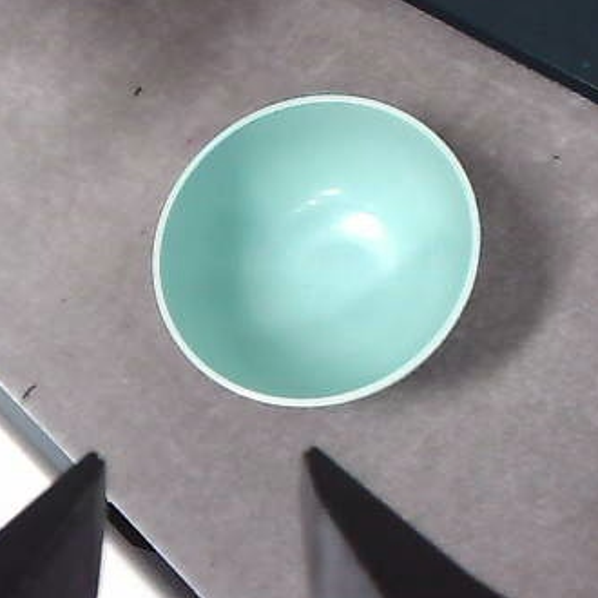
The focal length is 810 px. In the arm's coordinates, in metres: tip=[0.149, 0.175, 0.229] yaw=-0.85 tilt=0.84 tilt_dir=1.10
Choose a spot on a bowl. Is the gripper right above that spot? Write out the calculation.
Bowl: pixel (316, 247)
Where the gripper would land: (410, 564)
Gap right in the picture ≈ -0.027 m
Gap up in the picture ≈ 0.129 m
Picture right, in the arm's axes = (cos(yaw), sin(yaw)) = (cos(-0.85), sin(-0.85)) = (0.660, -0.751)
Picture up, in the arm's axes = (-sin(yaw), cos(yaw)) = (0.751, 0.660)
Move = gap right · picture right + gap up · picture up = -0.027 · (0.660, -0.751) + 0.129 · (0.751, 0.660) = (0.079, 0.105) m
Target = tip + move = (0.149, 0.175) + (0.079, 0.105) = (0.228, 0.280) m
Distance to move = √(0.079² + 0.105²) = 0.131 m
Lined up (within 0.02 m)? 0.131 ≥ 0.02, so no
